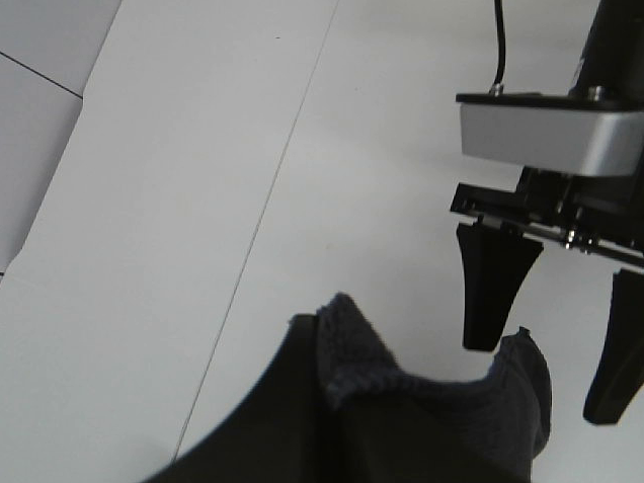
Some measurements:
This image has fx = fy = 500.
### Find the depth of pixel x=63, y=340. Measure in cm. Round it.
88

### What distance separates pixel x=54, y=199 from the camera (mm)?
1014

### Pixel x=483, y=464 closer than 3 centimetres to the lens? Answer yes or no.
No.

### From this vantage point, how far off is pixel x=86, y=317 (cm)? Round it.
86

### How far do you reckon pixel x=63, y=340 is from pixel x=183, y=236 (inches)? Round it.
12

